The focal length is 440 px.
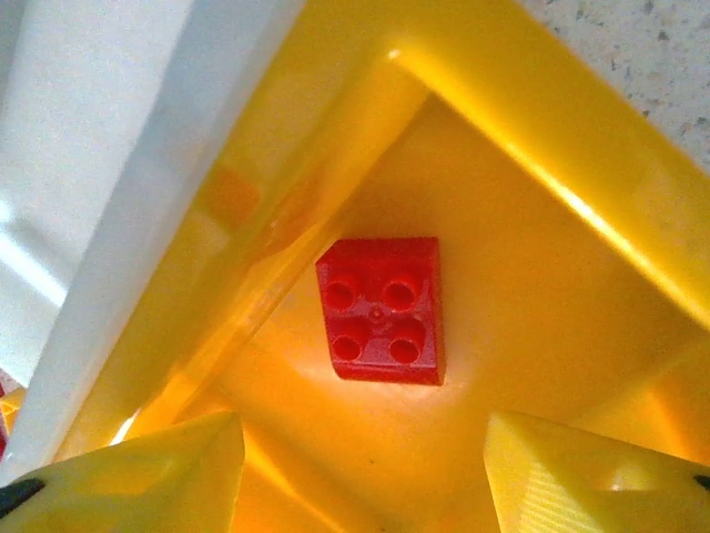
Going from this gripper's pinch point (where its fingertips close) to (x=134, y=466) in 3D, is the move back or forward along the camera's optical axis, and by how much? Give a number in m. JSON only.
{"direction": "back", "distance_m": 0.023}

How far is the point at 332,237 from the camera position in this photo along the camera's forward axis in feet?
0.443

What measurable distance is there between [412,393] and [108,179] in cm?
13.1

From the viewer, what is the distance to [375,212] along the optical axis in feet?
0.423

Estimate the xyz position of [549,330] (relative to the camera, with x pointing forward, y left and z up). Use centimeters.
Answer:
(12.7, -5.7, -1.7)

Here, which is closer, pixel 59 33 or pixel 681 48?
pixel 681 48

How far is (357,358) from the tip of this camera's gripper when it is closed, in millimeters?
34

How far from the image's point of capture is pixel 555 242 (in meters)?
0.117

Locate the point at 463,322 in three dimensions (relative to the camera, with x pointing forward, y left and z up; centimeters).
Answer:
(13.4, -3.3, -1.6)

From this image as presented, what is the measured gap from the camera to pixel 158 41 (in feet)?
0.422

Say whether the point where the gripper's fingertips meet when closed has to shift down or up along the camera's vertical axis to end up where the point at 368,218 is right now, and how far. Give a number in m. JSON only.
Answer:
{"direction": "up", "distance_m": 0.050}

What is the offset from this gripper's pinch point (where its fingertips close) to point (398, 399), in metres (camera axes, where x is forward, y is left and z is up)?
(0.059, -0.013, -0.010)

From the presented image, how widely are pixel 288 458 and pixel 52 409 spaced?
104 mm

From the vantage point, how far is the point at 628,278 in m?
0.115

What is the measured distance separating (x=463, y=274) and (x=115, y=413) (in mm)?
94

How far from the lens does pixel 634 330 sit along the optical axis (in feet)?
0.391

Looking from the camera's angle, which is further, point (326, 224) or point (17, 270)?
point (17, 270)

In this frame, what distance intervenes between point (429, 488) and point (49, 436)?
0.126m

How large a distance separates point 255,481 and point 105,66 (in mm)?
153

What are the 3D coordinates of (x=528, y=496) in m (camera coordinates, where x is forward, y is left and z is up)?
(0.071, -0.029, -0.037)

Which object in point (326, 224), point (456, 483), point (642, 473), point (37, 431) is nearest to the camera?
point (642, 473)

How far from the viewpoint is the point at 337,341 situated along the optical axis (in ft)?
0.412

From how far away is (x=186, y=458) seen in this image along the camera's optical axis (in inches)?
2.73

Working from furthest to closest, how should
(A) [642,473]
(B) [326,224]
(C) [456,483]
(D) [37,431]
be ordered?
(C) [456,483] → (B) [326,224] → (D) [37,431] → (A) [642,473]

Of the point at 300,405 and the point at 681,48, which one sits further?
the point at 300,405

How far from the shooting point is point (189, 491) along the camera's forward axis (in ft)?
0.216
